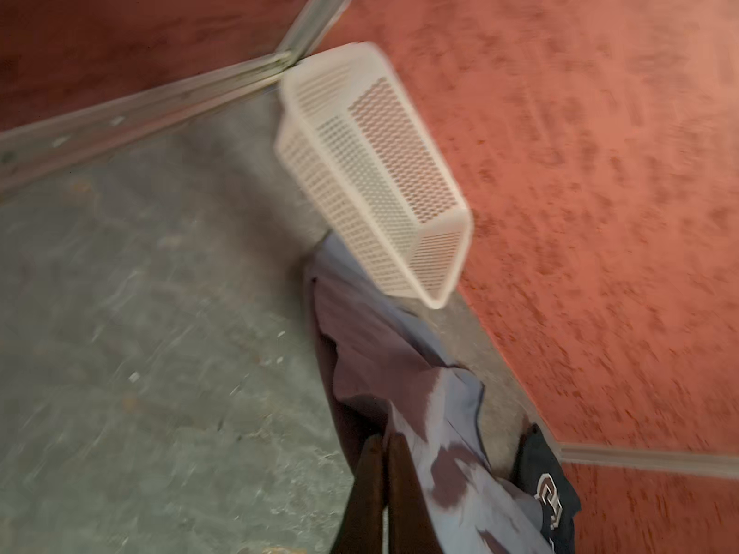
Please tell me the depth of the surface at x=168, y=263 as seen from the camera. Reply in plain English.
0.330 meters or so.
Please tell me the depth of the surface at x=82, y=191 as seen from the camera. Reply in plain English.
0.300 meters or so.
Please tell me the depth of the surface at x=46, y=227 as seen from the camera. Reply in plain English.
0.277 meters or so.
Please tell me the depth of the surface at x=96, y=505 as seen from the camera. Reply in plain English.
0.254 meters or so.
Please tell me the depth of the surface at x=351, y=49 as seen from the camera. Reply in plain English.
0.469 meters or so.
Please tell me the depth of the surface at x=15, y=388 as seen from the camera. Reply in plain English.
0.242 meters or so.
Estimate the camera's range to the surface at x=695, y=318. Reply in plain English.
I'd estimate 0.548 meters.
